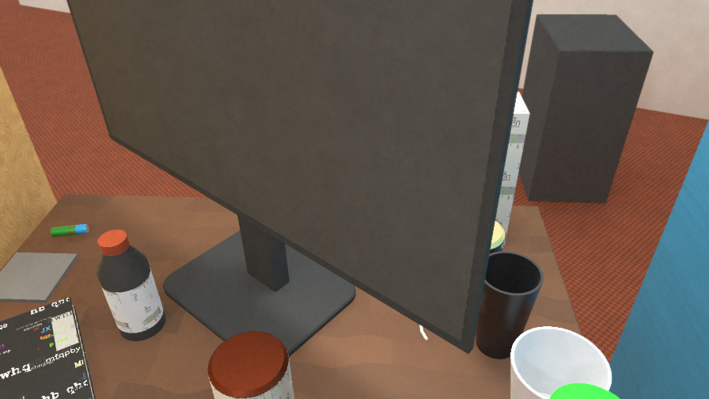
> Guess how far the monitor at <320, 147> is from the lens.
49 cm.
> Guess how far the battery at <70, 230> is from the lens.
82 cm.
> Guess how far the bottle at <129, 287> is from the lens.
61 cm.
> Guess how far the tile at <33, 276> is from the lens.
75 cm.
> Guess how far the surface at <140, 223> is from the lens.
85 cm.
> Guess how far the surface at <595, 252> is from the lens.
206 cm.
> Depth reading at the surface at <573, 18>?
220 cm.
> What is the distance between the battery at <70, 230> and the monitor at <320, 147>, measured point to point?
52 cm.
